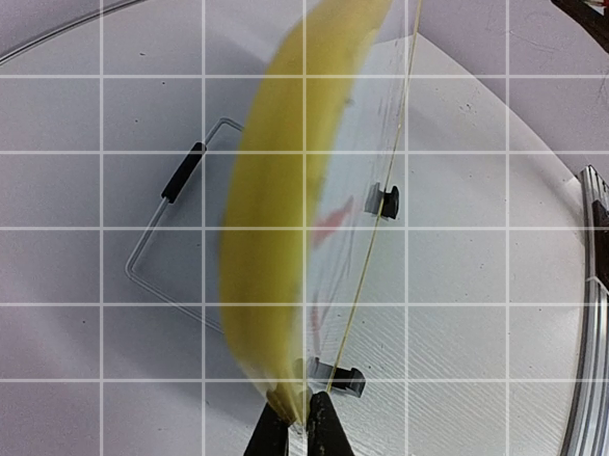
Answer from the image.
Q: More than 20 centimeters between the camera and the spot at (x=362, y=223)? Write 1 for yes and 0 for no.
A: 1
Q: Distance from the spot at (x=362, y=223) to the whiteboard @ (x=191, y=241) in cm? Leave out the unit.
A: 14.2
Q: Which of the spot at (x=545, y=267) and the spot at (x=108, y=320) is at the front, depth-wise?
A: spot at (x=108, y=320)
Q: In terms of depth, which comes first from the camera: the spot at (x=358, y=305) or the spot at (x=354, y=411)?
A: spot at (x=354, y=411)
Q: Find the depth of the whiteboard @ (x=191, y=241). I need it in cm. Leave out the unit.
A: 23.7
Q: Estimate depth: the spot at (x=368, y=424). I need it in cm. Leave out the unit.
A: 21.5
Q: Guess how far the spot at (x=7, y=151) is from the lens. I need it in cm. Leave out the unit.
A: 21.1
